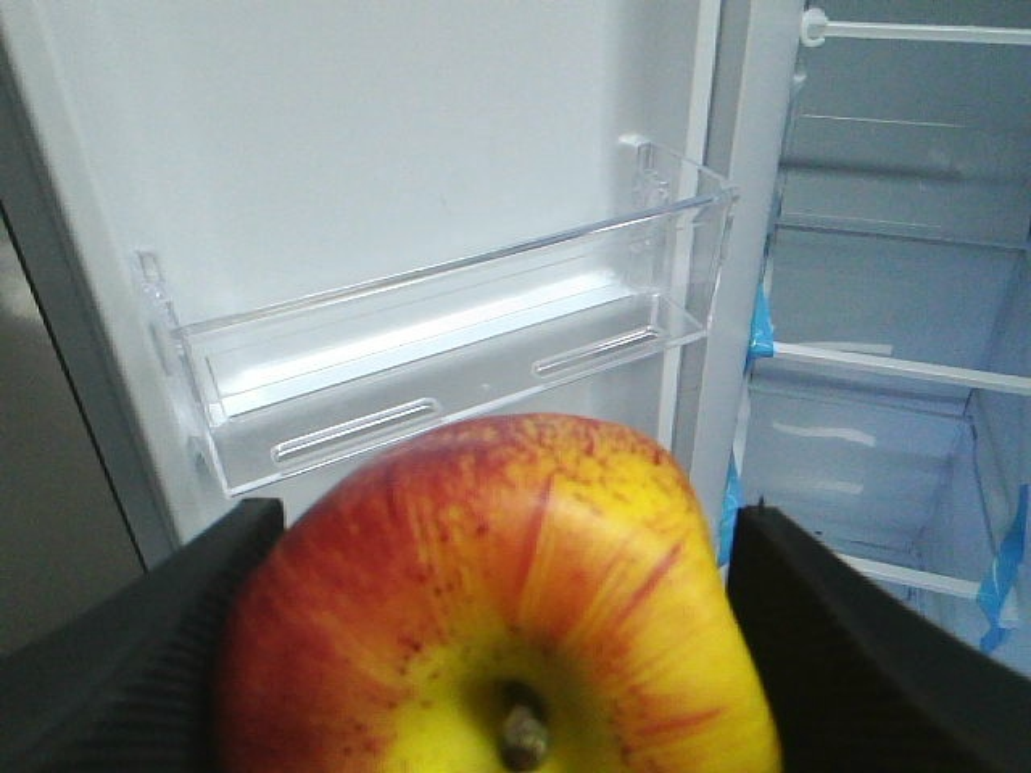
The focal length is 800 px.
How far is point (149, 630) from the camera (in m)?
0.08
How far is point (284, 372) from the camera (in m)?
0.40
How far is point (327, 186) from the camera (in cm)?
36.9
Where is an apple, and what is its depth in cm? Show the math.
Position in the image: (501, 620)
Endpoints: (245, 593), (725, 593)
Apparent size = 725 - 245 = 480 px
Actual size: about 5.5 cm
Distance = focal length * actual size / apparent size = 800 * 5.5 / 480 = 9.2 cm
